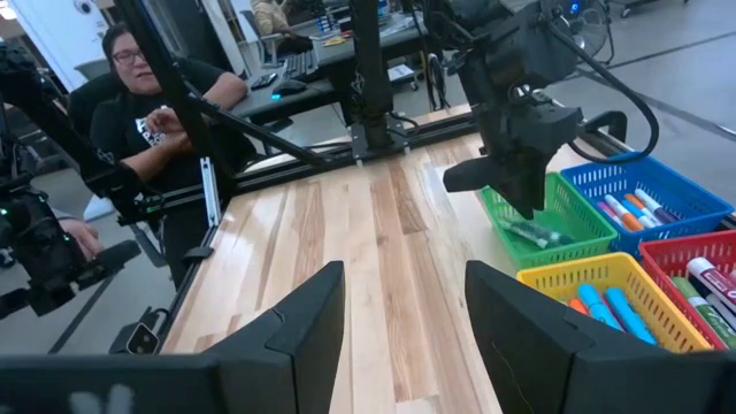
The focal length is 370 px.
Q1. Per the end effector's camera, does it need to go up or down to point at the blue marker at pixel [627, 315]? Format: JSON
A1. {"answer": "down"}

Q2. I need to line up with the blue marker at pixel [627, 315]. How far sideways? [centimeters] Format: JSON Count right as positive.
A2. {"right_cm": 23.2}

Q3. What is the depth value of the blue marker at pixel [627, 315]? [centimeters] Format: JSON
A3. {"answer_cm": 34.7}

